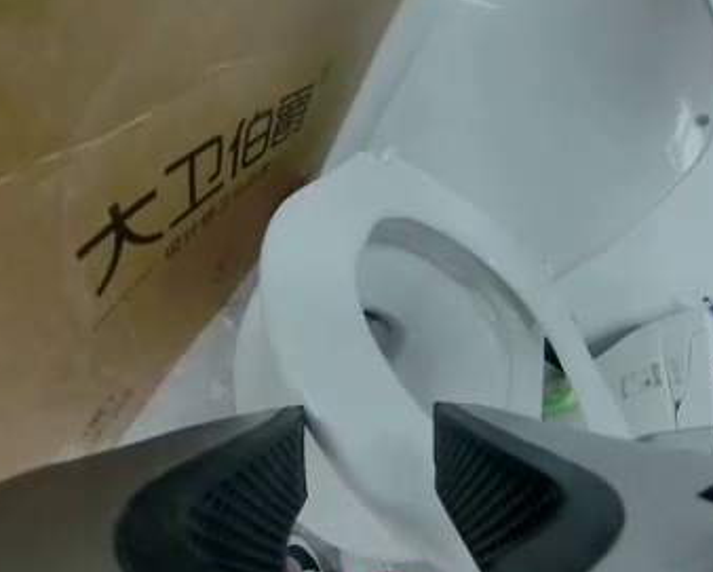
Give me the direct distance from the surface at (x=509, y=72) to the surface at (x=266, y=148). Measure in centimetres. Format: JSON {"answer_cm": 29.8}
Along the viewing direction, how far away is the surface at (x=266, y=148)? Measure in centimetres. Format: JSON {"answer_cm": 36.3}
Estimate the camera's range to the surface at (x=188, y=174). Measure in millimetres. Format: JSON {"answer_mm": 250}
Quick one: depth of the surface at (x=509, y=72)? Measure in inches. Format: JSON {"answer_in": 11.1}
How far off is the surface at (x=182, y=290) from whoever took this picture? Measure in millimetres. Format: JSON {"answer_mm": 378}
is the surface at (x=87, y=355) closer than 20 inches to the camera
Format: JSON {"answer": true}
